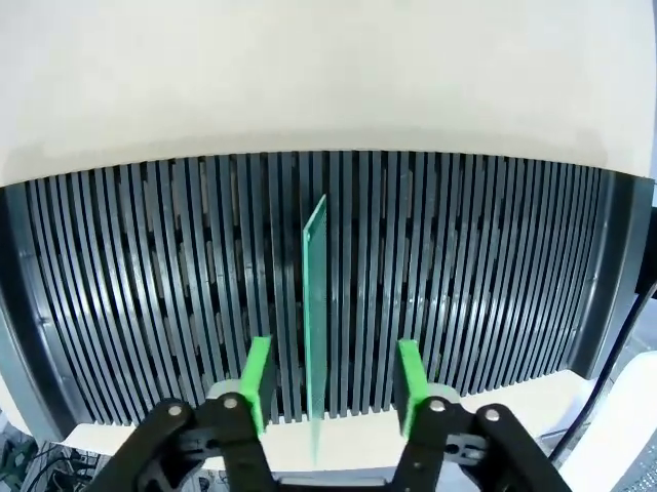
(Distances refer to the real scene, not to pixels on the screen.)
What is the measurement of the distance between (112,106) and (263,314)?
155 millimetres

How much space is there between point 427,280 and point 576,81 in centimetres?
19.8

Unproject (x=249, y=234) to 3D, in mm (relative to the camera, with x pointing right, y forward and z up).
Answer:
(-42, 195, 11)

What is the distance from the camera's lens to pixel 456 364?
253 millimetres

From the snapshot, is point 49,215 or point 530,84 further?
point 530,84

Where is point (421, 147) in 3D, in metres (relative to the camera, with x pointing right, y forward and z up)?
(0.058, 0.216, 0.067)

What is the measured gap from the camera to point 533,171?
212mm

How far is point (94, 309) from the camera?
194 millimetres

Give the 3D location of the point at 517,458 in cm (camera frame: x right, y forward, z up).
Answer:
(4.9, 7.6, -5.3)

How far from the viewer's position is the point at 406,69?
19.8 centimetres

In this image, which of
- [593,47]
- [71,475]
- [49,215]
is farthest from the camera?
[71,475]

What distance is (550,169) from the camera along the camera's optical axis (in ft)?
0.698

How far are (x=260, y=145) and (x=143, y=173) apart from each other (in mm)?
68

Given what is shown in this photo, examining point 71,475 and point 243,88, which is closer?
point 243,88

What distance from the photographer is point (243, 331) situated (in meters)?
0.213

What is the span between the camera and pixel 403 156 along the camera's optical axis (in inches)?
7.66

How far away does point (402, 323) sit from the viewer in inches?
9.13

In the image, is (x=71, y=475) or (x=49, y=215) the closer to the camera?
(x=49, y=215)

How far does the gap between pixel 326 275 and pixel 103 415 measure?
19.6 cm

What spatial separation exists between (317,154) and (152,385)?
181mm

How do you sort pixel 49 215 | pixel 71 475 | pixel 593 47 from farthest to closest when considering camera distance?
pixel 71 475 > pixel 593 47 > pixel 49 215

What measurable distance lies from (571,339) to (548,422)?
0.486 feet

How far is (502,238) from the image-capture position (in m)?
0.221
